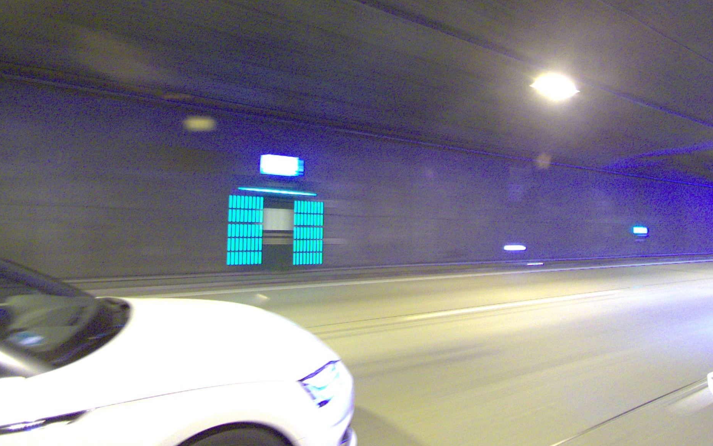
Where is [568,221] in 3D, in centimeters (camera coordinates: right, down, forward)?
(981, -8, 1737)

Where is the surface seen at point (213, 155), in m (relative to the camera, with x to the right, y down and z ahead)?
(-3.70, -1.68, 9.77)

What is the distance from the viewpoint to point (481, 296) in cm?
773

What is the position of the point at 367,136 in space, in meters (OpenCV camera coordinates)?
(0.35, -2.66, 12.14)

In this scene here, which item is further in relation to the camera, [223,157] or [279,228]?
[279,228]

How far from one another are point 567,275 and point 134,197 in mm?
11923

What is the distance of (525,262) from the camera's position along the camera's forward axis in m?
14.1

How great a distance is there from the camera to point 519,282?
9692 millimetres

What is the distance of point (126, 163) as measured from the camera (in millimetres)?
8830

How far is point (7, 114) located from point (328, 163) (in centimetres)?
726

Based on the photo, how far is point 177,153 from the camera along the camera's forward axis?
9.42 meters

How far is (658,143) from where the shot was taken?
51.3 feet

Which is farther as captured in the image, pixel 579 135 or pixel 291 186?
pixel 579 135

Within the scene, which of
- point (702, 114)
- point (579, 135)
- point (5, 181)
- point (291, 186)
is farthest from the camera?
point (579, 135)

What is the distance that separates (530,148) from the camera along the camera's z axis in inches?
609

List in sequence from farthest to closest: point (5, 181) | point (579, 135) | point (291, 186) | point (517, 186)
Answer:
1. point (517, 186)
2. point (579, 135)
3. point (291, 186)
4. point (5, 181)

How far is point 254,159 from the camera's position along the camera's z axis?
1032 cm

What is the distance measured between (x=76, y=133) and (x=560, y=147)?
54.3 feet

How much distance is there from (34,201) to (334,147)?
722 cm

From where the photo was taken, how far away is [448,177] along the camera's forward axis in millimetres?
13816

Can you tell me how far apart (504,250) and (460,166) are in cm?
385

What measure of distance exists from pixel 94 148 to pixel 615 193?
22.1m

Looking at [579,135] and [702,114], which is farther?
[579,135]
